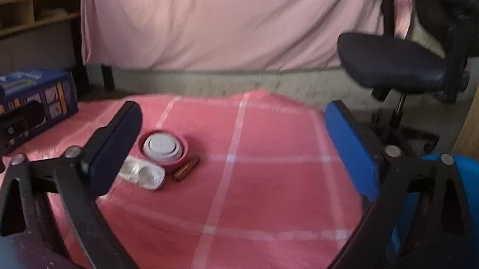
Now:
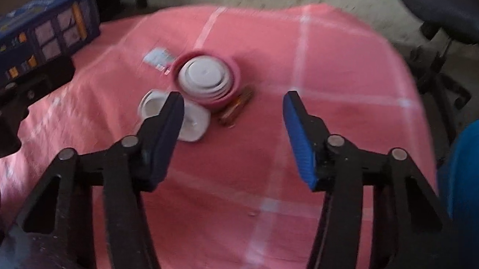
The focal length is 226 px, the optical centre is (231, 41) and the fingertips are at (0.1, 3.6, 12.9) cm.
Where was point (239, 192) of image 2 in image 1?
[186, 222]
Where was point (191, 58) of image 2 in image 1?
[152, 134]
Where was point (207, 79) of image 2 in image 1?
[164, 148]
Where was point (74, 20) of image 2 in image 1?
[58, 97]
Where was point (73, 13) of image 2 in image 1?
[57, 91]
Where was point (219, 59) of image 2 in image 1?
[172, 135]
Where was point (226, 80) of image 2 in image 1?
[177, 149]
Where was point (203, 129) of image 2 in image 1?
[160, 181]
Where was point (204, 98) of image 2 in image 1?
[162, 162]
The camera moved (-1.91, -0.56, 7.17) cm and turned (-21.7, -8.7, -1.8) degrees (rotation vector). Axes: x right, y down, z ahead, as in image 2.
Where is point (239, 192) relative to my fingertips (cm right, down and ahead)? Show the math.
In image 1: (186, 222)
Lens distortion: too large to triangulate
Estimated depth: about 11.1 cm
Right of the camera: about 0.4 cm
Down from the camera: about 8.9 cm
From the fingertips = (right, down, depth) - fingertips = (0.4, 8.9, 11.1) - (0.1, 3.6, 12.9) = (0.3, 5.3, -1.8) cm
Would closing now pinch that exact spot? no
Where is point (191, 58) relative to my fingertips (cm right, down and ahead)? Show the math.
In image 1: (152, 134)
Lens distortion: too large to triangulate
Estimated depth: about 19.6 cm
Right of the camera = (x - centre x) * depth / focal length = (191 - 231) * 19.6 / 226 = -3.5 cm
Down from the camera = (y - centre y) * depth / focal length = (58 - 41) * 19.6 / 226 = 1.5 cm
From the fingertips = (right, down, depth) - fingertips = (-3.5, 1.5, 19.6) - (0.1, 3.6, 12.9) = (-3.6, -2.1, 6.7) cm
Would closing now pinch that exact spot? no
